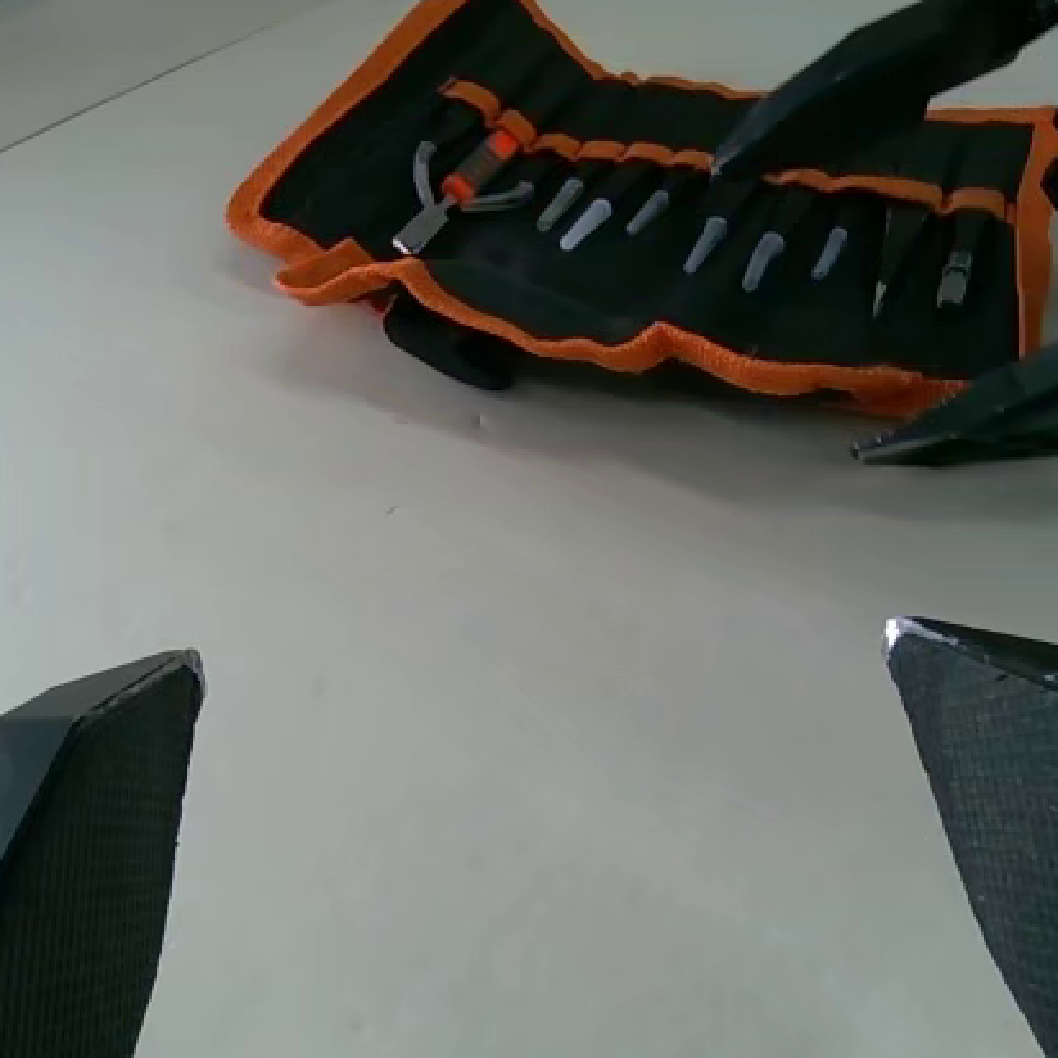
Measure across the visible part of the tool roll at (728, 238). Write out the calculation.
Physical span ≈ 20.6 cm
Endpoints: (300, 127), (1041, 320)
Span in pixels = √((1041 - 300)² + (320 - 127)²) = 766 px
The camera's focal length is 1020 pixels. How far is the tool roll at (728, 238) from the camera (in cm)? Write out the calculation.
Distance = focal length · physical span / span in pixels = 1020 · 20.6 / 766 = 27.4 cm
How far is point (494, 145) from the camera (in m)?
0.298
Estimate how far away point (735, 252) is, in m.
0.259
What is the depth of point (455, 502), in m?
0.217
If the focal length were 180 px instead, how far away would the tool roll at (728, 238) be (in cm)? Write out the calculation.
Distance = focal length · physical span / span in pixels = 180 · 20.6 / 766 = 4.8 cm
